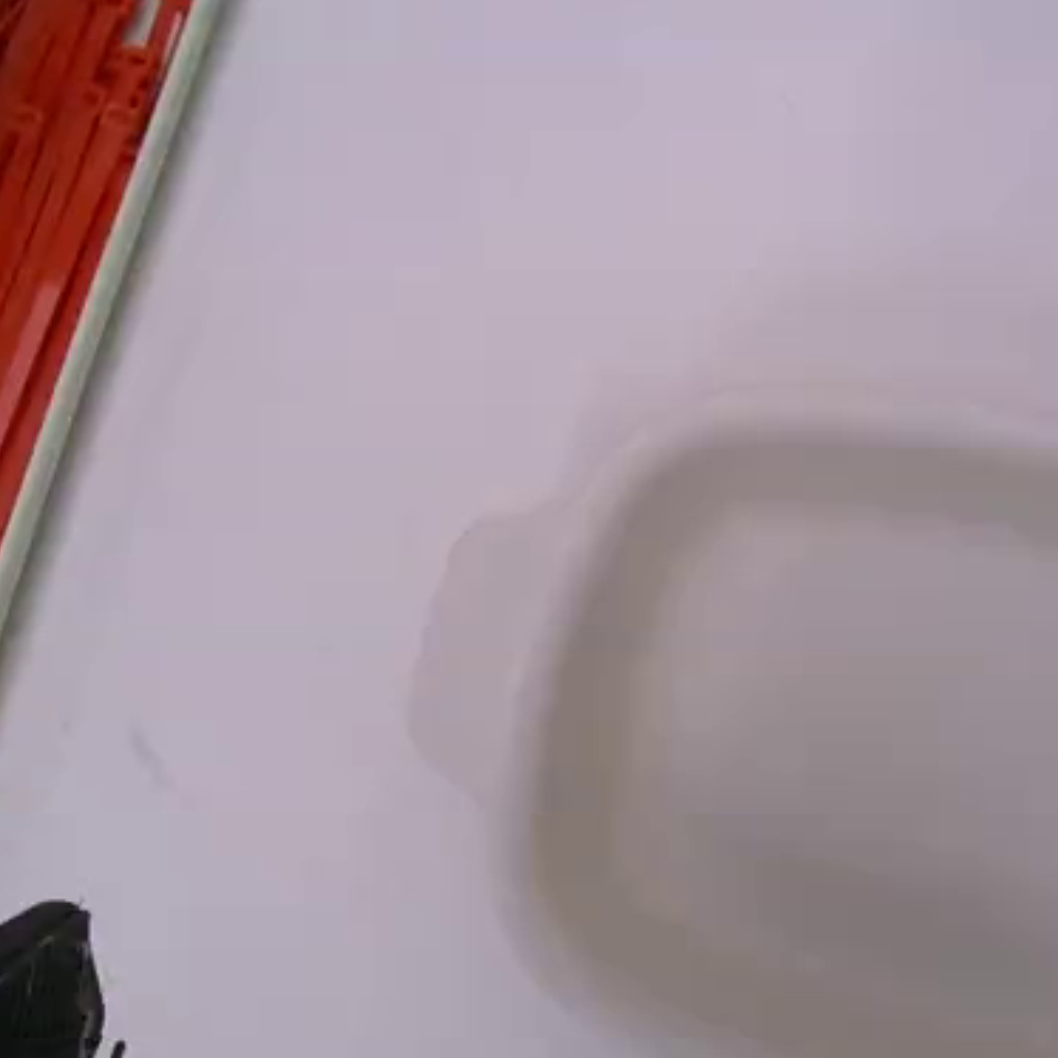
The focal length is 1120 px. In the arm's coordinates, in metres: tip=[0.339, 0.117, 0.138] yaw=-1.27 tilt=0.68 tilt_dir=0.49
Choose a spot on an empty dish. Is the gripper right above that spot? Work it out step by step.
Empty dish: pixel (965, 764)
Spot straight below the gripper: (747, 855)
Error right in the image ≈ 0.050 m
Error up in the image ≈ 0.020 m
Image right, in the arm's axes = (cos(yaw), sin(yaw)) = (cos(-1.27), sin(-1.27)) = (0.296, -0.955)
Image up, in the arm's axes = (-sin(yaw), cos(yaw)) = (0.955, 0.296)
Move = error right * image right + error up * image up = 0.050 * (0.296, -0.955) + 0.020 * (0.955, 0.296) = (0.034, -0.042) m
Goal = tip + move = (0.339, 0.117) + (0.034, -0.042) = (0.373, 0.075) m
Distance to move = sqrt(0.034^2 + (-0.042)^2) = 0.054 m
Lined up (within 0.02 m)? 0.054 >= 0.02, so no
